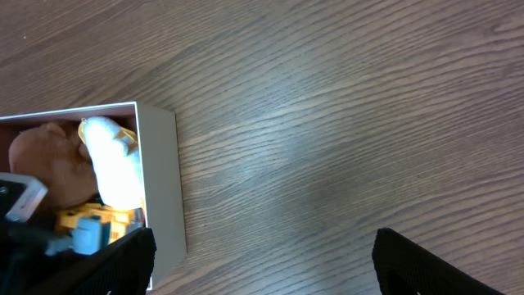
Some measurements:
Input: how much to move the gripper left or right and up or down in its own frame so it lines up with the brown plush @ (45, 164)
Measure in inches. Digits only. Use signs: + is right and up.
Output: [-9.6, -2.8]
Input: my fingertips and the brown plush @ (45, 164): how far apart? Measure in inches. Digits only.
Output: 12.4
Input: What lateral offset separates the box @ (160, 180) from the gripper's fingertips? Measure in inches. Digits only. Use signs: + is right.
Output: -4.5
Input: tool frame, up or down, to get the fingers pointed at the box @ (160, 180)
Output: down
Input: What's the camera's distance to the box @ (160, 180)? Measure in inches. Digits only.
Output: 11.8
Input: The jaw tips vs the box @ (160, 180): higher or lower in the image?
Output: lower
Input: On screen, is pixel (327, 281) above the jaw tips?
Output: no
